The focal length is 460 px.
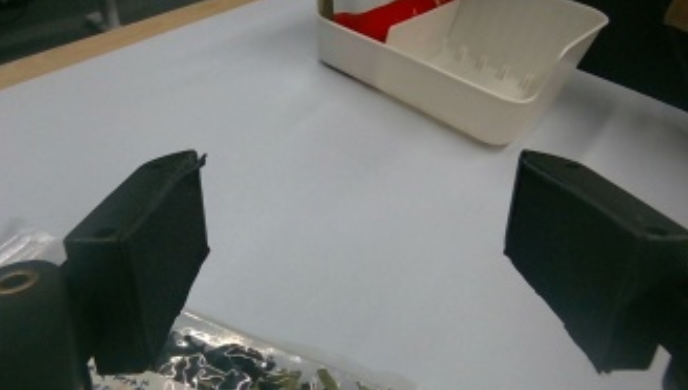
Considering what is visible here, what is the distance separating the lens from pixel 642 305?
3.05 inches

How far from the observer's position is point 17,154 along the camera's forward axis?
0.32 metres

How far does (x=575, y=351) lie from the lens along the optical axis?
10.42 inches

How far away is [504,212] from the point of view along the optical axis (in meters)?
0.34

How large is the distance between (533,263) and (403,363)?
6.41 inches

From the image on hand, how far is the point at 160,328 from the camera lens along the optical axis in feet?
0.26

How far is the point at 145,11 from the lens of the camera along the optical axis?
1.91 metres

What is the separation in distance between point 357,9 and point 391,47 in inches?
2.00

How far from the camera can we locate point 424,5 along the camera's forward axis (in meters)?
0.45

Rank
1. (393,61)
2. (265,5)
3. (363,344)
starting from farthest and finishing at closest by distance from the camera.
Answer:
(265,5)
(393,61)
(363,344)

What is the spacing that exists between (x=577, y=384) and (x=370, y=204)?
16.6cm

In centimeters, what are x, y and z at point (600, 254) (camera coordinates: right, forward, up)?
(4.5, 8.1, -1.1)

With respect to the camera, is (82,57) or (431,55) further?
(431,55)

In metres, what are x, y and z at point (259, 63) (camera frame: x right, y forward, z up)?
(-0.085, 0.451, 0.131)

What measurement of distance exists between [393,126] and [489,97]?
0.08 meters

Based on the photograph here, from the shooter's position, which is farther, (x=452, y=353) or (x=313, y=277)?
(x=313, y=277)

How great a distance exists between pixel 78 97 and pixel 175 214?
356 mm

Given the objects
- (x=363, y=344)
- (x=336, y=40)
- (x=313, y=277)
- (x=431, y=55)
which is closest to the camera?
(x=363, y=344)

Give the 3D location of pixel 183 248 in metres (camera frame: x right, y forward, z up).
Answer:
(-0.033, 0.091, -0.011)

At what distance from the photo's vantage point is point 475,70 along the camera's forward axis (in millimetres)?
489

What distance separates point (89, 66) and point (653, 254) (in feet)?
1.51

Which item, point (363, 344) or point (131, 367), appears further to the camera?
point (363, 344)

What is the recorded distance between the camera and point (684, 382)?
67mm
